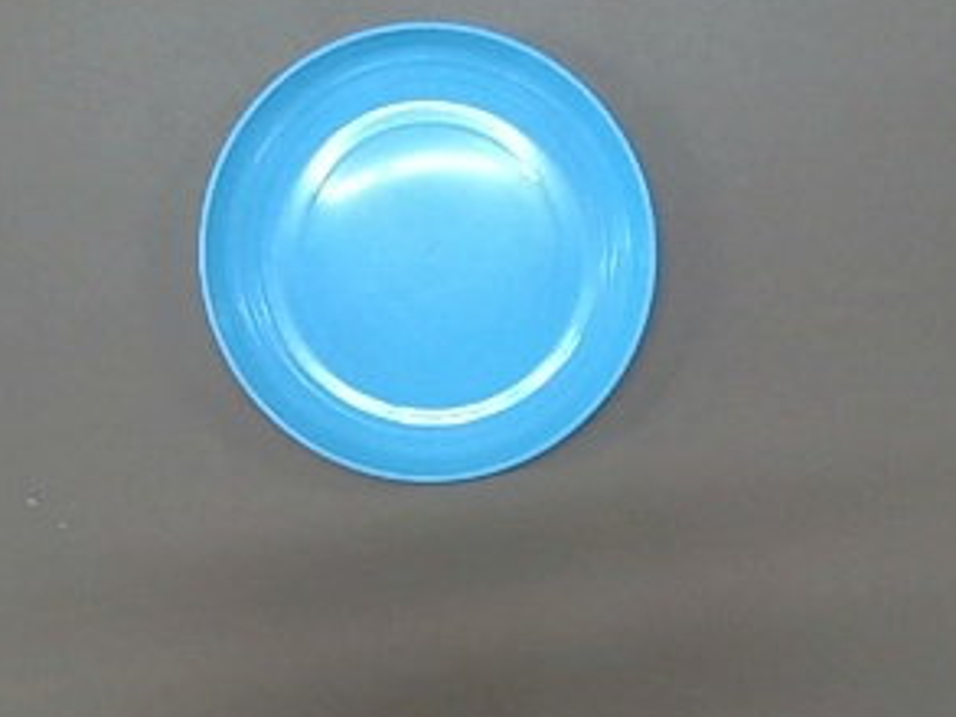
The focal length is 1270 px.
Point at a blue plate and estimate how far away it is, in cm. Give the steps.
Location: (425, 236)
Opposite edges: (427, 24), (427, 480)
Size in the image = 480 - 24 = 456 px
True size ≈ 19.7 cm
Depth = focal length × true size / size in the image = 1270 × 19.7 / 456 = 54.9 cm
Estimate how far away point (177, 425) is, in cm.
58.0
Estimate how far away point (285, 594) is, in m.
0.592
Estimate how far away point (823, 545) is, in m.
0.586
